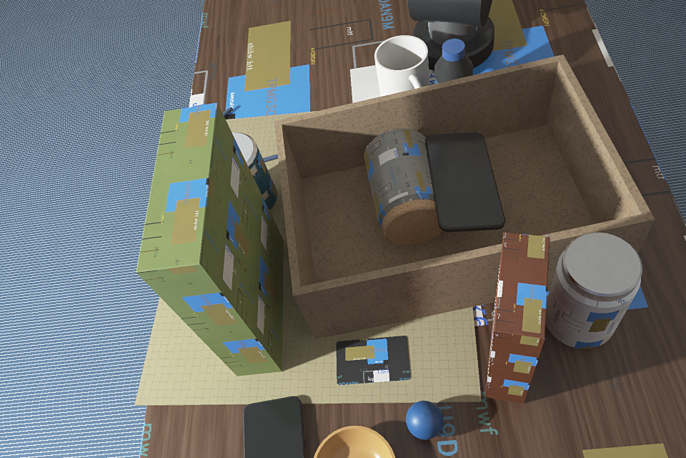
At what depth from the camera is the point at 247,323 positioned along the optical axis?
0.577 m

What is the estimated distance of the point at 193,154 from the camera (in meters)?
0.539

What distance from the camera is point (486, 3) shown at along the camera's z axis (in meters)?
0.850

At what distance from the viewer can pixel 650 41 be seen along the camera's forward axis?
1824mm

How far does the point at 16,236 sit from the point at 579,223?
1731 mm

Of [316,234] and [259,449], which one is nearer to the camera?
[259,449]

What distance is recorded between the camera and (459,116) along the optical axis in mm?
780

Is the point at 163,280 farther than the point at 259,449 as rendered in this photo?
No

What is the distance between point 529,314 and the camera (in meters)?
0.484

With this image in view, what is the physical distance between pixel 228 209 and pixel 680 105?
1593 mm

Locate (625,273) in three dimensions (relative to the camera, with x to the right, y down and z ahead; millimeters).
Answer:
(269, 42, 545)

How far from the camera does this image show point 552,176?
0.772m

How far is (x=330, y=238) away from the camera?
0.777 m

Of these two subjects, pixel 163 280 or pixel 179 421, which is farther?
pixel 179 421

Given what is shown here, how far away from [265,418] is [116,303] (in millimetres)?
1114

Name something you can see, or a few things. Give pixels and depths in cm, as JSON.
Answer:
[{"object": "card", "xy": [372, 360], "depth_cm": 67.7}, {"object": "jar", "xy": [592, 289], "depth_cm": 54.2}]

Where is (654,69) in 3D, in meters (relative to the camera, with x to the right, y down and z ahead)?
(0.957, -0.488, 1.757)

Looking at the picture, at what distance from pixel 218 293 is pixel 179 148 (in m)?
0.145
